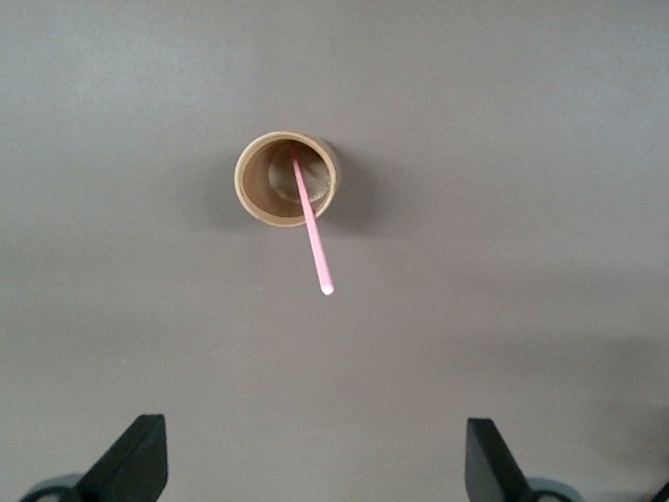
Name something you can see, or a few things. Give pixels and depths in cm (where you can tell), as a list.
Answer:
- tan cup [287, 178]
- pink chopstick [312, 231]: 39.5 cm

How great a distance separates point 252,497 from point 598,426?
1.374 feet

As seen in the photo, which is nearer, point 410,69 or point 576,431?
point 410,69

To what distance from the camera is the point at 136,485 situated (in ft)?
0.433

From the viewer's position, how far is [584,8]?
0.490m

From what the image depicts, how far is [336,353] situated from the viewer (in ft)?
1.901

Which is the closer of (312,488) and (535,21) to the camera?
(535,21)

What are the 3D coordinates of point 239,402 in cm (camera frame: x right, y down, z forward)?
(-11.1, 17.6, 60.0)

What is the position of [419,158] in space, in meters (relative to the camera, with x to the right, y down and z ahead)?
(0.089, -0.097, 0.530)

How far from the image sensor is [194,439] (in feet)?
2.012

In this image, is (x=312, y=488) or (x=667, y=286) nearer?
(x=667, y=286)

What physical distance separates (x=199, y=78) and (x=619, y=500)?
2.222ft

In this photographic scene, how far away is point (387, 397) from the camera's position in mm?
586

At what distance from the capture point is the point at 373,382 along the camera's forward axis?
0.583m

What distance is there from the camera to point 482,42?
50.3 cm

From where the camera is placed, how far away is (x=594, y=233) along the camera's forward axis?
1.748 ft

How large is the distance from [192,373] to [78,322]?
0.469 ft

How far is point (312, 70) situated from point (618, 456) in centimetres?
55.6
